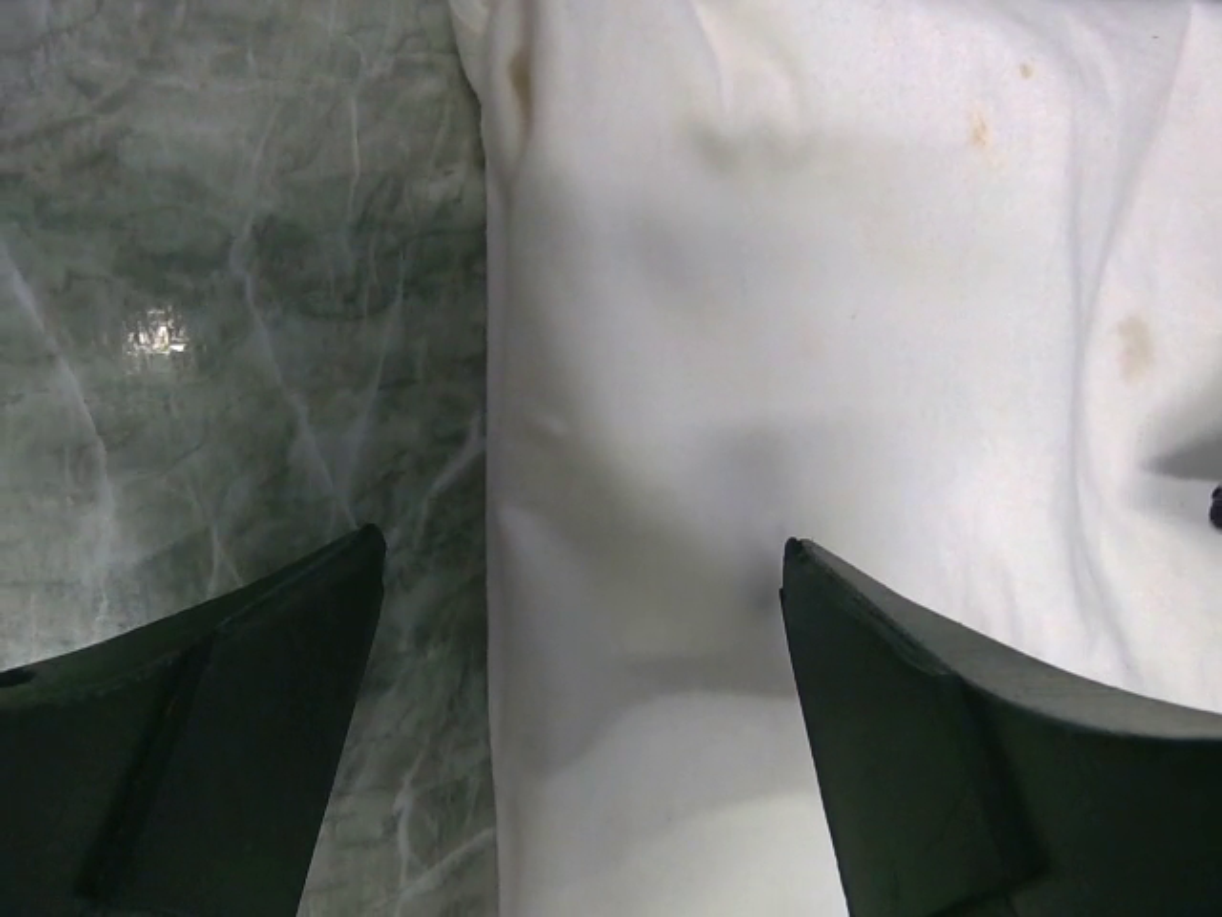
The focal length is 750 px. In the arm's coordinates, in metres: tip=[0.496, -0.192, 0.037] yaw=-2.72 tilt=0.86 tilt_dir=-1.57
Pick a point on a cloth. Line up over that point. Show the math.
Cloth: pixel (854, 276)
Spot straight below the gripper: (578, 552)
Error right in the picture ≈ 0.059 m
Error up in the picture ≈ 0.056 m
Picture right, in the arm's axes = (cos(yaw), sin(yaw)) = (cos(-2.72), sin(-2.72)) = (-0.912, -0.409)
Picture up, in the arm's axes = (-sin(yaw), cos(yaw)) = (0.409, -0.912)
Move = error right × picture right + error up × picture up = 0.059 × (-0.912, -0.409) + 0.056 × (0.409, -0.912) = (-0.031, -0.075) m
Goal = tip + move = (0.496, -0.192) + (-0.031, -0.075) = (0.465, -0.267) m
Length of the move = √((-0.031)² + (-0.075)²) = 0.081 m
Already lined up (within 0.02 m)? 0.081 ≥ 0.02, so no
